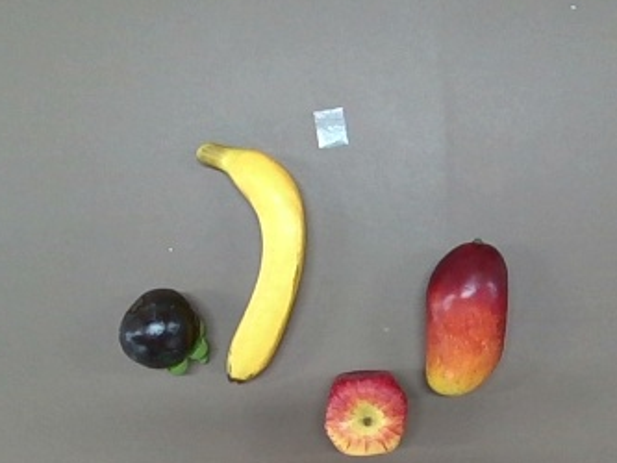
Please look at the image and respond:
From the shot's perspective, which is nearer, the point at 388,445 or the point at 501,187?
the point at 388,445

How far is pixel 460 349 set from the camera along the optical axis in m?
0.531

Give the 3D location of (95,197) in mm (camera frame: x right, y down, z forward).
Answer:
(-172, -26, 605)

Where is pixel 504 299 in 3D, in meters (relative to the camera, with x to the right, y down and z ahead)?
(0.150, 0.051, 0.534)

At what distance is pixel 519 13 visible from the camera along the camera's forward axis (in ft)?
1.897

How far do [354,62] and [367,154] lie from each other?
74 mm

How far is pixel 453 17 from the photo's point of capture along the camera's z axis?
1.911ft

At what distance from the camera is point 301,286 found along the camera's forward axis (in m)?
0.593

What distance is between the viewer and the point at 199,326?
1.896 ft

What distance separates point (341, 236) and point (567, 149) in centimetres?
19.7

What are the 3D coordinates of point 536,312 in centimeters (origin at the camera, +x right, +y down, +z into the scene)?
(18.9, 6.6, 57.7)

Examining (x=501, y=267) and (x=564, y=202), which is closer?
(x=501, y=267)

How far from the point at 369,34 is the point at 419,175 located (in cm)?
11.8

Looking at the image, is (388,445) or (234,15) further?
(234,15)

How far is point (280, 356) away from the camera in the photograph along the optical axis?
59.4 centimetres

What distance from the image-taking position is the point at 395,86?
0.586 meters

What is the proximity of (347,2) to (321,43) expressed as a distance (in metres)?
0.038

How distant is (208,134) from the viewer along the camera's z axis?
59.8cm

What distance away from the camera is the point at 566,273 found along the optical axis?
575 mm

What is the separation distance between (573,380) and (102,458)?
0.401 metres

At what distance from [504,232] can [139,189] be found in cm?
29.9
